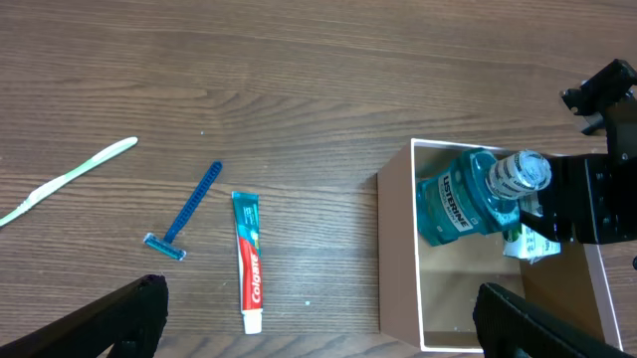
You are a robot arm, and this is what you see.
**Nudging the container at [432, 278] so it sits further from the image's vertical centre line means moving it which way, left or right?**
right

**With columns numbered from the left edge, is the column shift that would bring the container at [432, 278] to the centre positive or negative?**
negative

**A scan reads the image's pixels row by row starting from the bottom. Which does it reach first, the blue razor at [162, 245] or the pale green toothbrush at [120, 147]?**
the blue razor

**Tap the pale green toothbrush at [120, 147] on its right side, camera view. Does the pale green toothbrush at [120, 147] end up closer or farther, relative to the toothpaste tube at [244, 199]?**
farther

